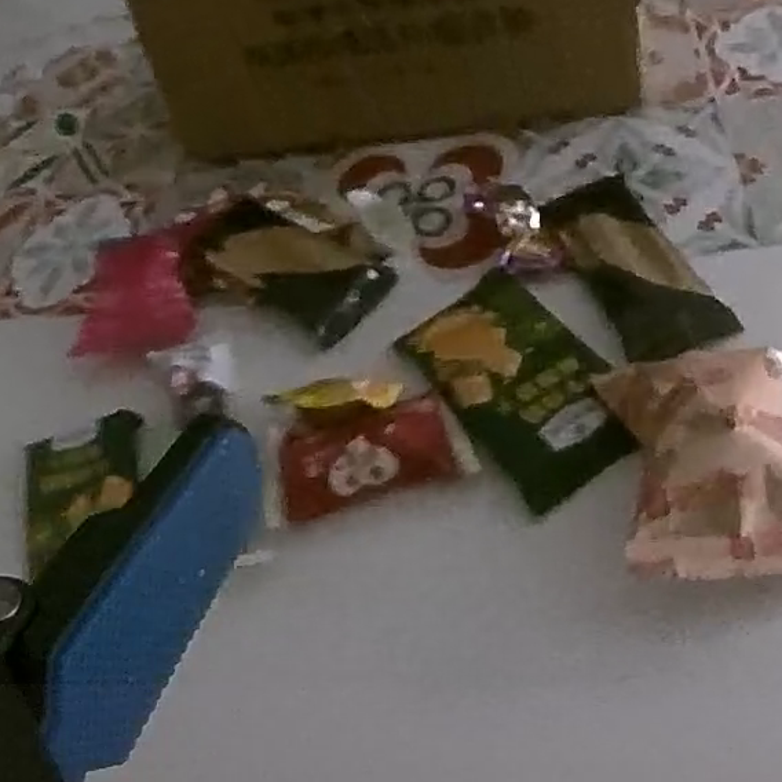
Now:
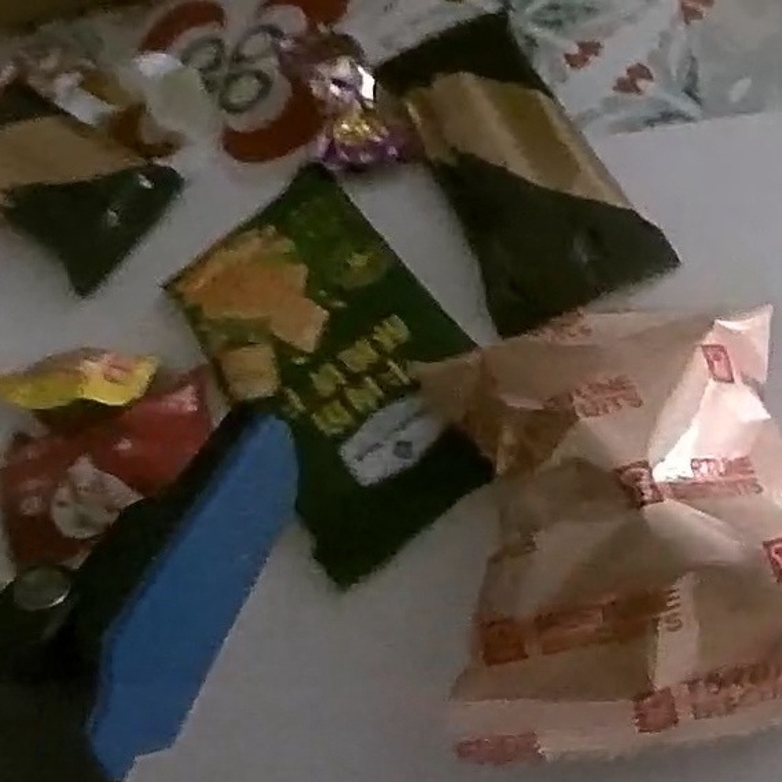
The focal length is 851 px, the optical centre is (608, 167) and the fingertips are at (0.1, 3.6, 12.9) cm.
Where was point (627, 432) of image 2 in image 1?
[721, 394]
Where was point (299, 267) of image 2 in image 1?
[500, 329]
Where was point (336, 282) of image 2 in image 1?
[526, 338]
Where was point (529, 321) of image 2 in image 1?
[655, 357]
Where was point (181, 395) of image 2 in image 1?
[422, 403]
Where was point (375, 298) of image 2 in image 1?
[554, 346]
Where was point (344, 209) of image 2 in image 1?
[525, 297]
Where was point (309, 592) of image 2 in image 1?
[517, 517]
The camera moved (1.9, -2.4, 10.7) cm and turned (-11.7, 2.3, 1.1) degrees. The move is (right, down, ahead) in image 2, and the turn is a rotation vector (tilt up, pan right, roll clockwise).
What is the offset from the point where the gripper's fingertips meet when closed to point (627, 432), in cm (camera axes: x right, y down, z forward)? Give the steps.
Same point in image 1: (721, 394)
Lens distortion: small
Corrected for the turn = (721, 394) rotated by (11.7, -2.3, -1.1) degrees = (686, 213)
Parallax in y = 213 - 432 = -219 px
Pixels from centre = 213 - 167 = 46 px
Depth = (focal length × move down - pixels from centre × move ahead) / parallax = (851 × (-2.4) - 46 × 10.7) / (-219) = (-2042.4 - 492.2) / (-219) = -2534.6 / (-219) = 11.6 cm
Right of the camera = (x - centre x) × depth / focal length = (627 - 608) × 11.6 / 851 = 0.3 cm
Down from the camera = (y - centre y) × depth / focal length = (432 - 167) × 11.6 / 851 = 3.6 cm
Offset = (right, down, depth) - fingertips = (0.3, 3.6, 11.6) - (0.1, 3.6, 12.9) = (0.2, 0.0, -1.3) cm
Would the fingertips close on that exact spot? yes
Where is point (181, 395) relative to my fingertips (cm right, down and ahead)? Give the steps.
Same point in image 1: (422, 403)
Lens distortion: too large to triangulate
Estimated depth ≈ 14.9 cm
Right of the camera ≈ -8.5 cm
Down from the camera ≈ 4.5 cm
Offset = (right, down, depth) - fingertips = (-8.5, 4.5, 14.9) - (0.1, 3.6, 12.9) = (-8.6, 0.9, 2.0) cm
Would the fingertips close on that exact spot? no
